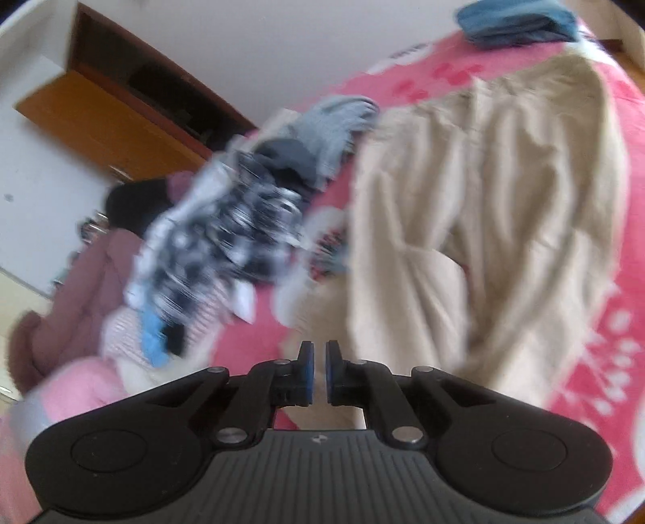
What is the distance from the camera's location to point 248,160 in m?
0.415

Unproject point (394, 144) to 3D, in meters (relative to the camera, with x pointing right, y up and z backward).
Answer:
(0.101, 0.181, -0.377)

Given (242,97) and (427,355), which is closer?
(427,355)

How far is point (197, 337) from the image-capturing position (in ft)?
1.530

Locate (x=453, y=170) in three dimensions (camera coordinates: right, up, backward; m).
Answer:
(0.135, 0.108, -0.272)

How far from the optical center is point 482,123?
287mm

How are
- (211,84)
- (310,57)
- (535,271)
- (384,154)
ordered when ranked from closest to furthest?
(535,271) → (384,154) → (310,57) → (211,84)

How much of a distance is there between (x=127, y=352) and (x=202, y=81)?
1.800m

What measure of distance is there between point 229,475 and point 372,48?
1.603 metres

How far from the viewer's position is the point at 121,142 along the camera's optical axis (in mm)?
1643

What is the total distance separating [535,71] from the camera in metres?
0.251

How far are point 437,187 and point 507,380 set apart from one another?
187mm

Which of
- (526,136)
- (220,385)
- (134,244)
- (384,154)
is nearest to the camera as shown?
(220,385)

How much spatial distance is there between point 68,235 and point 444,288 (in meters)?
2.393

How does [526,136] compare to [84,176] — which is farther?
[84,176]

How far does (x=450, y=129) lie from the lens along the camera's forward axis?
303mm

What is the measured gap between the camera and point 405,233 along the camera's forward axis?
279mm

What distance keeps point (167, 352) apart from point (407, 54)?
74.5 centimetres

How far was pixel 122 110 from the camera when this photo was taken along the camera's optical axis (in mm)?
1616

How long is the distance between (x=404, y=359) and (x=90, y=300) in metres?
0.737

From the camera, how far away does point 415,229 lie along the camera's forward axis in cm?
27.2

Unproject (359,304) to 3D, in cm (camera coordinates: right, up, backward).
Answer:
(3.4, -2.4, -26.1)

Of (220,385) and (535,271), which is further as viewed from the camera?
(535,271)
